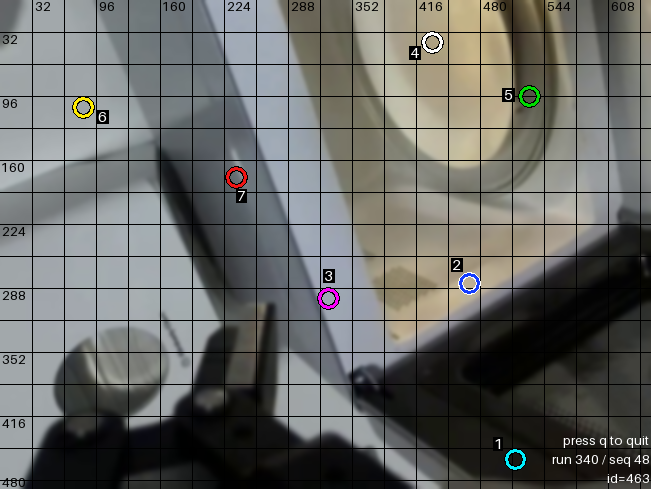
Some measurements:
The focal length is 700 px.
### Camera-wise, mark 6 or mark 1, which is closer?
mark 1

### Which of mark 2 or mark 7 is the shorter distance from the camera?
mark 7

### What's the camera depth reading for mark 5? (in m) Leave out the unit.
0.469

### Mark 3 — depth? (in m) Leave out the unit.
0.393

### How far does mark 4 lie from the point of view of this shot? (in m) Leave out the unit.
0.520

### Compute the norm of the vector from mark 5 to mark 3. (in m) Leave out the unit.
0.203

